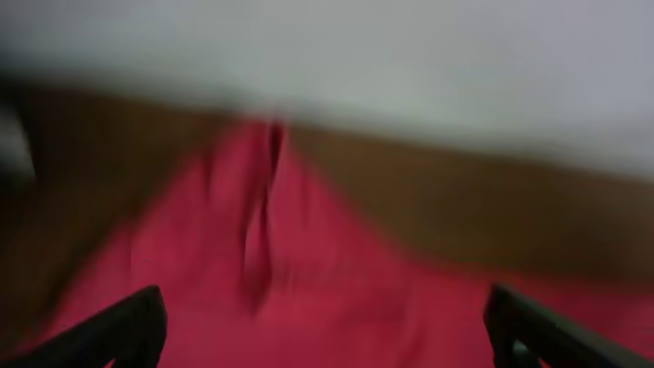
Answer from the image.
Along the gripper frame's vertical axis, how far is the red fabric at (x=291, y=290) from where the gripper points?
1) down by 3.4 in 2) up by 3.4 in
1) down by 3.4 in
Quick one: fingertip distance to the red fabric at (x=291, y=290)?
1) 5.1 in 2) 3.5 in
1) 5.1 in
